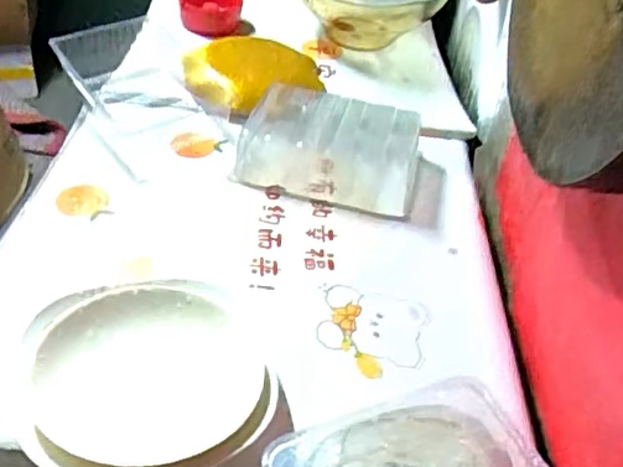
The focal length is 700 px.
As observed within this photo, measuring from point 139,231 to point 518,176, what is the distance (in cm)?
41.4

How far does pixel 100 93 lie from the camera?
33.99 inches

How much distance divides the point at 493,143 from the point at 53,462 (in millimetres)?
601

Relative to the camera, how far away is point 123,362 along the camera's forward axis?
574 mm

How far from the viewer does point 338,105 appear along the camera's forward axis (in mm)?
835

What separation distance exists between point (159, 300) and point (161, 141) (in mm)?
289

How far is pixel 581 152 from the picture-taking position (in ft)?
1.47

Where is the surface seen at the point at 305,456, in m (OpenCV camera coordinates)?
(-0.004, 0.148, 0.470)

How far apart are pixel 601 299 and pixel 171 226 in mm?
417

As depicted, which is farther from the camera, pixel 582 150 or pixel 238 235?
pixel 238 235

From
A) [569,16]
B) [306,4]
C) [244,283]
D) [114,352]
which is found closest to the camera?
[569,16]

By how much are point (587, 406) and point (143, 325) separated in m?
0.35

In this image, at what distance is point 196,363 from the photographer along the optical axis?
583mm

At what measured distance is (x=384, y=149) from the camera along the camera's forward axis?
83.9 centimetres

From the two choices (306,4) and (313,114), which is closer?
(313,114)

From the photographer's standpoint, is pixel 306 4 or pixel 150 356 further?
pixel 306 4

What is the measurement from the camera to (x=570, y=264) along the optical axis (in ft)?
1.90

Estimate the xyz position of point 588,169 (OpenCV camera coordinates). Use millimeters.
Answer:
(170, -40, 437)

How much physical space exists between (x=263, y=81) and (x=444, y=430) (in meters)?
0.61

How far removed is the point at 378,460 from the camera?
472 mm

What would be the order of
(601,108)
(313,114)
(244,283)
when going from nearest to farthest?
(601,108) < (244,283) < (313,114)

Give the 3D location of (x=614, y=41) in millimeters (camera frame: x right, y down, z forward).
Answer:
(184, -117, 431)

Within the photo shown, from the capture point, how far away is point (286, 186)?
786mm
